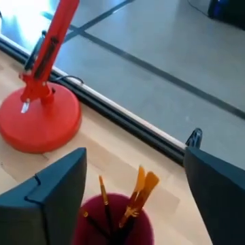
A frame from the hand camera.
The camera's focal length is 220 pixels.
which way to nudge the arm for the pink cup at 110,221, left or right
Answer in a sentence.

I'm going with left.

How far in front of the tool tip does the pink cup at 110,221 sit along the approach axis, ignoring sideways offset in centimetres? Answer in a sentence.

I'd say 6.7 cm.

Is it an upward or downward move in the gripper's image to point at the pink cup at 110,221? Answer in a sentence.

Move down in the image.

